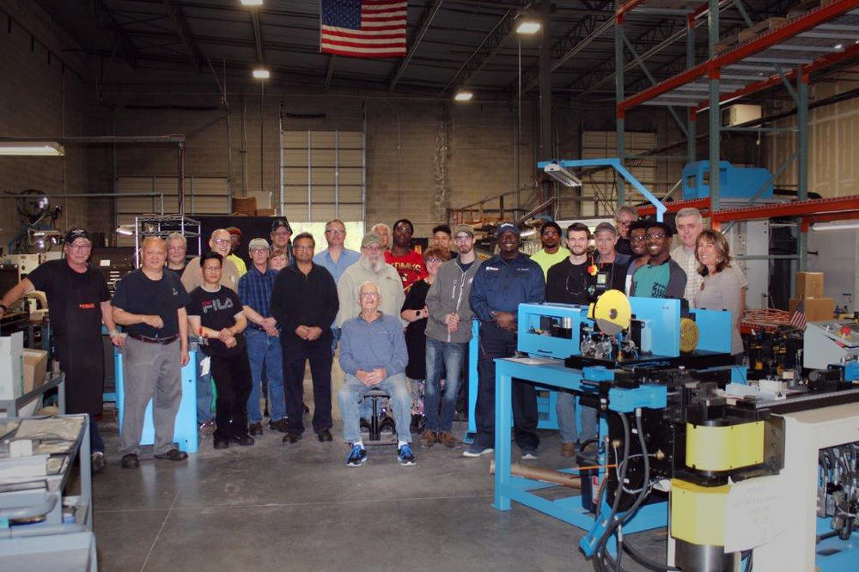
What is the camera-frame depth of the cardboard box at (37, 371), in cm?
397.5
